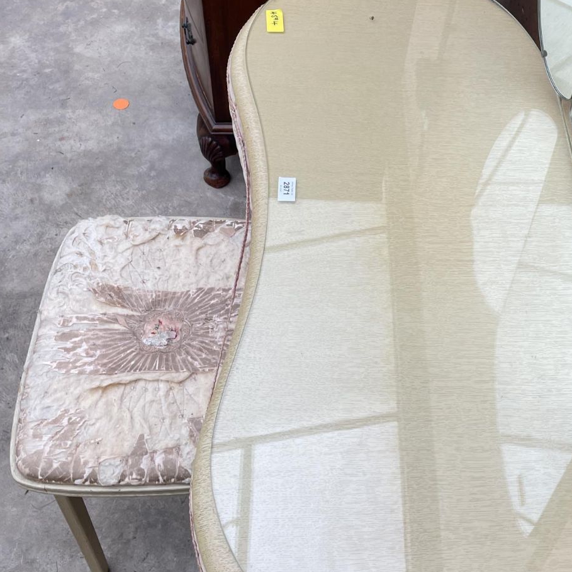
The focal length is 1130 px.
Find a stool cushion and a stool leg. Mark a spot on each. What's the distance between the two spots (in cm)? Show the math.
Stool cushion: at (126, 351), depth: about 145.4 cm
Stool leg: at (84, 533), depth: about 148.8 cm
Gap in the image plane: about 25.5 cm
Depth gap = 148.8 - 145.4 = 3.4 cm
Distance = sqrt(gap in the image plane^2 + depth gap^2) = sqrt(25.5^2 + 3.4^2) = 25.7 cm
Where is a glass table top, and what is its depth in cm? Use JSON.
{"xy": [419, 336], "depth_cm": 119.9}
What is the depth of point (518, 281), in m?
1.255
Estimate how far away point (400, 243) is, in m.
1.286
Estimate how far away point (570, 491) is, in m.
1.090
